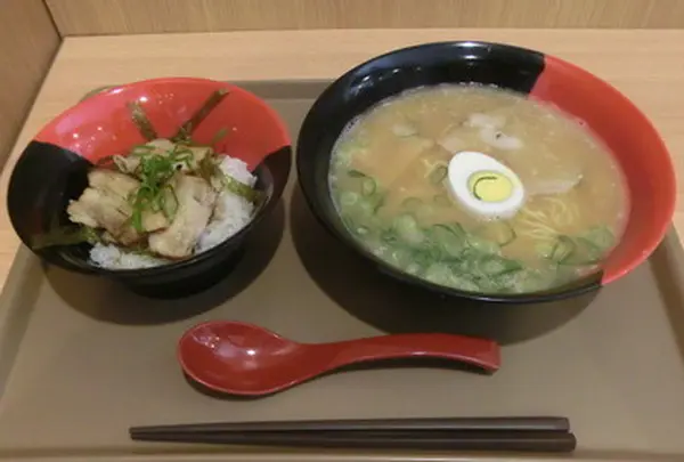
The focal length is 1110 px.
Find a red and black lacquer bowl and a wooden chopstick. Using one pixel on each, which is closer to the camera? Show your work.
Red and black lacquer bowl: at (519, 79), depth ≈ 67.2 cm
Wooden chopstick: at (380, 435), depth ≈ 54.8 cm
Compare the depths: 54.8 < 67.2
Answer: wooden chopstick
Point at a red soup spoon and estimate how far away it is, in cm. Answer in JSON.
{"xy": [306, 362], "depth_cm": 58.1}
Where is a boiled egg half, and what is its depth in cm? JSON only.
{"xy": [485, 185], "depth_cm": 63.7}
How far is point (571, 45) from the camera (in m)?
0.785
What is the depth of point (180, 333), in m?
0.599
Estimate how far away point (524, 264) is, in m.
0.604
